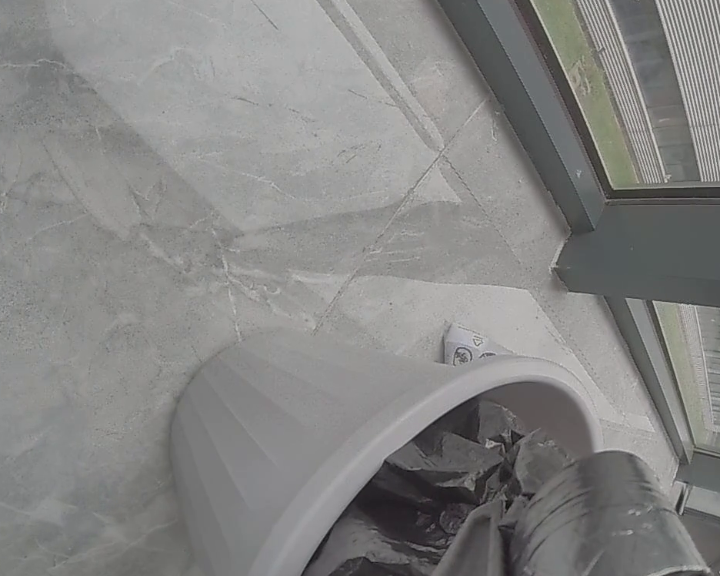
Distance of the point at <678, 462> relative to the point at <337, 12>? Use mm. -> Looks like 1875 mm.
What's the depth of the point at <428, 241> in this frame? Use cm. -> The point at <428, 241> sits about 42.7 cm away.
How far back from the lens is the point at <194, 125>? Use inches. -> The camera is 11.8 in from the point at <194, 125>.
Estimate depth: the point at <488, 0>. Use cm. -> The point at <488, 0> sits about 37.5 cm away.
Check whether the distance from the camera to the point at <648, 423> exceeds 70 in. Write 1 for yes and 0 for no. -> 0
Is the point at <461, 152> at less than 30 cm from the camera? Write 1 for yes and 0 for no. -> 0
